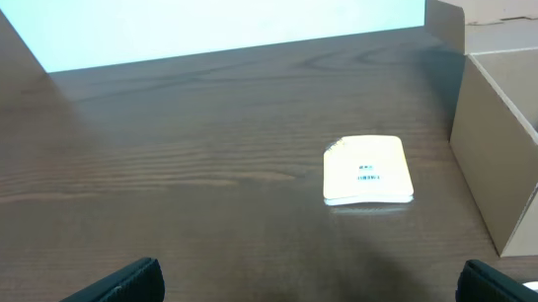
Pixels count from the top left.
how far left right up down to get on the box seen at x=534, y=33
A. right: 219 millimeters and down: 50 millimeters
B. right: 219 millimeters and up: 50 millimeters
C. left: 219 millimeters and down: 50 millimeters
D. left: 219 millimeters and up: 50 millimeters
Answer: B
